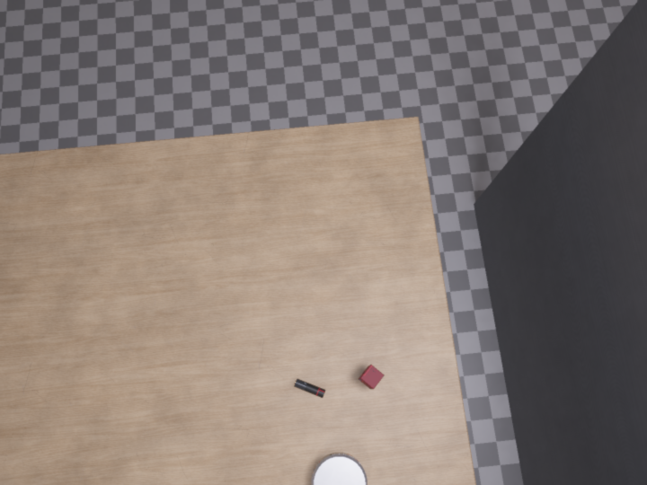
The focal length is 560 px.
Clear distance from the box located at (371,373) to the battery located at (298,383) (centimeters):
5
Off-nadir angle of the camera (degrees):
15
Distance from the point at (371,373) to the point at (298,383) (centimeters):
12
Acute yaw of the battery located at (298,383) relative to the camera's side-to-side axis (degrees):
21
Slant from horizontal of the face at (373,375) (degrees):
0
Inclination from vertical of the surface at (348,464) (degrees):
89
